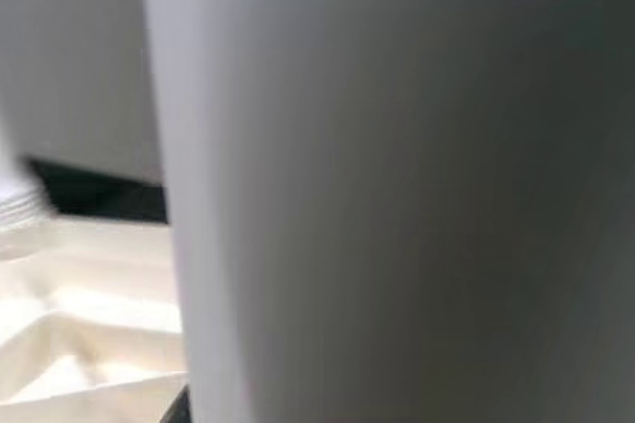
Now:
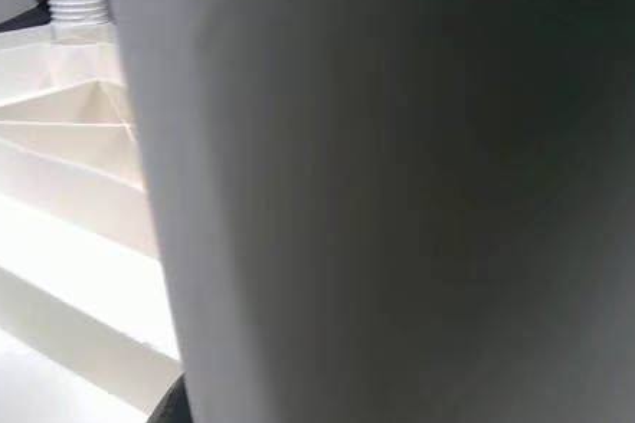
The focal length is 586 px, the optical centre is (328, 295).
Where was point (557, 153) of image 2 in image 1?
out of view
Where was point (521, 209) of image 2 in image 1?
out of view
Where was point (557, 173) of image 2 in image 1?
out of view
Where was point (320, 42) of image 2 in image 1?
out of view
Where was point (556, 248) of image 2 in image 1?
out of view
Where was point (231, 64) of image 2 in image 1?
out of view
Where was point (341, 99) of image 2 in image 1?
out of view
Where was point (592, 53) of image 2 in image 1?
out of view
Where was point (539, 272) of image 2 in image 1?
out of view
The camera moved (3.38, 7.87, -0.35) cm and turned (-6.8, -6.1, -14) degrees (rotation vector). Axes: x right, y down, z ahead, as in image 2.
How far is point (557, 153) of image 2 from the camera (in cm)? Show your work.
In image 1: out of view, so can't triangulate
Depth by eye ≈ 4.5 cm
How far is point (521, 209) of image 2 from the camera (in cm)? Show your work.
In image 1: out of view, so can't triangulate
Depth by eye ≈ 4.7 cm
